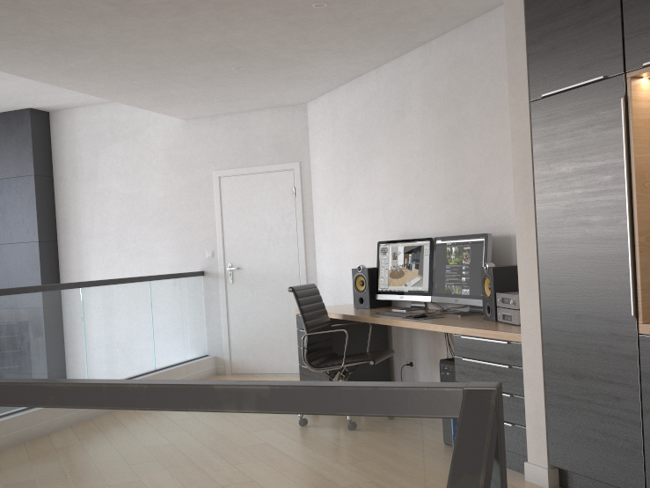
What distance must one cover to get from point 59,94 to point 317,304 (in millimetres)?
3992

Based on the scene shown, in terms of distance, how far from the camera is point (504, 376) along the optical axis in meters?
4.15

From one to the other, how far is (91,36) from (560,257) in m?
3.25

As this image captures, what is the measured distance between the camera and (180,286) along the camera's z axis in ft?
25.4

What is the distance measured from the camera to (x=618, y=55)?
3.36m

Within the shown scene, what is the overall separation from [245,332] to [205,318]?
0.49 metres

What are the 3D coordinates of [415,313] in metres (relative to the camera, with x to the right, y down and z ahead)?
(0.65, 0.50, 5.62)

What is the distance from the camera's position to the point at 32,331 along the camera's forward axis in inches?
225

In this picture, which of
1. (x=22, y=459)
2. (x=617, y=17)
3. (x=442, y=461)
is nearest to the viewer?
(x=442, y=461)

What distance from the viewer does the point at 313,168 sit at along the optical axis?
7691mm

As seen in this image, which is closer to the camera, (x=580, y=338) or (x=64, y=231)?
(x=580, y=338)

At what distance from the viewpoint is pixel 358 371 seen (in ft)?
20.6

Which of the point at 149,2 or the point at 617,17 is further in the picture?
the point at 149,2

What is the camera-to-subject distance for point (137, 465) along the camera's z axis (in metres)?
1.47

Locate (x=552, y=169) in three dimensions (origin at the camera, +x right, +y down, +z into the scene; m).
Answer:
(1.08, -0.35, 3.75)

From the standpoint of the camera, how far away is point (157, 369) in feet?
23.8

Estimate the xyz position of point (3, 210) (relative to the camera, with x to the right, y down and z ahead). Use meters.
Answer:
(-3.63, -0.38, 8.69)

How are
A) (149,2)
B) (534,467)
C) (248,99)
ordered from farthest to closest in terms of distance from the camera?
(248,99), (149,2), (534,467)

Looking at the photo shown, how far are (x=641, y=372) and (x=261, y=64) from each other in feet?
12.6

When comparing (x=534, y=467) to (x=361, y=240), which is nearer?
(x=534, y=467)

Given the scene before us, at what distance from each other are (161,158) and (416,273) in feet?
12.2

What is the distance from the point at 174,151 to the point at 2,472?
6916 mm

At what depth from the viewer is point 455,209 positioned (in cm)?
553
